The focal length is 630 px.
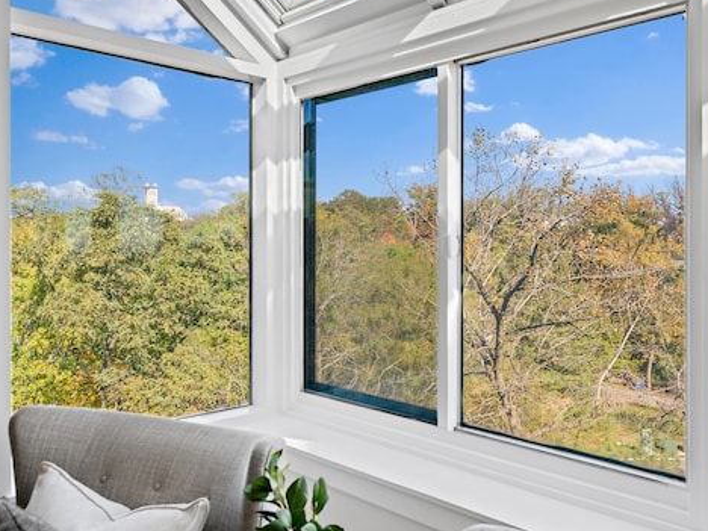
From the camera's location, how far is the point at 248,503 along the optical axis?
1.33 meters

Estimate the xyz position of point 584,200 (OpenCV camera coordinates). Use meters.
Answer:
(0.54, -0.15, 1.46)

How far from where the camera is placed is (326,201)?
85.2 inches

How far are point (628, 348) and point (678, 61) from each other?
0.63 metres

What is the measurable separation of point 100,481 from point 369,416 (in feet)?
2.62

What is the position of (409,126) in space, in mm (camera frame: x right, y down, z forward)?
(165, -415, 1878)

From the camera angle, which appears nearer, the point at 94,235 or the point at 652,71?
the point at 652,71

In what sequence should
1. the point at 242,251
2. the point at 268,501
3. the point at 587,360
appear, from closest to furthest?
1. the point at 268,501
2. the point at 587,360
3. the point at 242,251

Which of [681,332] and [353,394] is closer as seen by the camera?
[681,332]

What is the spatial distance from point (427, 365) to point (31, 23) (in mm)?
1442

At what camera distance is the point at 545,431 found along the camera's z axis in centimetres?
154

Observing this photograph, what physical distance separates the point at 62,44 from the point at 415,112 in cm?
103

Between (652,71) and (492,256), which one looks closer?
(652,71)

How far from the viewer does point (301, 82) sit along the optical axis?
2173 mm

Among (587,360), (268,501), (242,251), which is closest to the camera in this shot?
(268,501)

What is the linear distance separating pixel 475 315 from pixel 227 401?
983 mm

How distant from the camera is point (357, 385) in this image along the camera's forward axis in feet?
6.78

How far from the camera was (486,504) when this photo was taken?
143cm

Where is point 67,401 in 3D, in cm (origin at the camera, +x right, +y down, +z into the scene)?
(-82, 39, 189)

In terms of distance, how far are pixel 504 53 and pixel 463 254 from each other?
539 mm

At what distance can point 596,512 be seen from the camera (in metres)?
1.39

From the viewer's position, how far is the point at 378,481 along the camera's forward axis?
5.37 ft

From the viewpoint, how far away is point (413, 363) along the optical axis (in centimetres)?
188
